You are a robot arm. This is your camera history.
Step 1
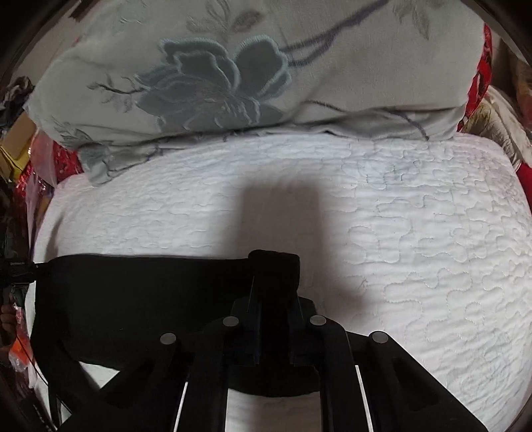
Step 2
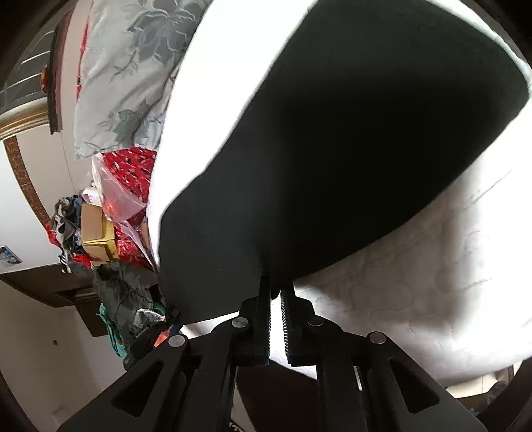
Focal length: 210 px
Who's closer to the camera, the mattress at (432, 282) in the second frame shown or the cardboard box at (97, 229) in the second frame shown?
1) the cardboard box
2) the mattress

2)

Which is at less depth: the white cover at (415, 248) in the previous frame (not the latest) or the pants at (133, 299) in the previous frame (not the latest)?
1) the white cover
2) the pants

1)

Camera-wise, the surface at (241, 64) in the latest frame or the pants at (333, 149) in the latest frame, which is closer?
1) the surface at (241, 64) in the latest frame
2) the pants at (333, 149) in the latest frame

2)

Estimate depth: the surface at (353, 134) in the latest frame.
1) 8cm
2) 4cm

1)

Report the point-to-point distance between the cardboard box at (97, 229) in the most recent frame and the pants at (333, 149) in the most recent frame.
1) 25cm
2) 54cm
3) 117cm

3)

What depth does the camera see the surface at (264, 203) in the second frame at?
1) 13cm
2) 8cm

1)

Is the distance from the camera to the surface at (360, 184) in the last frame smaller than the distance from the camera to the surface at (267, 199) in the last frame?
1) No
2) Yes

2)

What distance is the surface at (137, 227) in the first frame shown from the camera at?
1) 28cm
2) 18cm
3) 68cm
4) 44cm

2)

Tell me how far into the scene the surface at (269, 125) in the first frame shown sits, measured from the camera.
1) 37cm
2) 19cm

2)

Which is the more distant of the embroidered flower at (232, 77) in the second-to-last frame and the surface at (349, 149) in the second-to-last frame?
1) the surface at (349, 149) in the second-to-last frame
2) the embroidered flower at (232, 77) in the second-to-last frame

1)

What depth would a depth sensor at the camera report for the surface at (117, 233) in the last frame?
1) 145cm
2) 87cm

2)

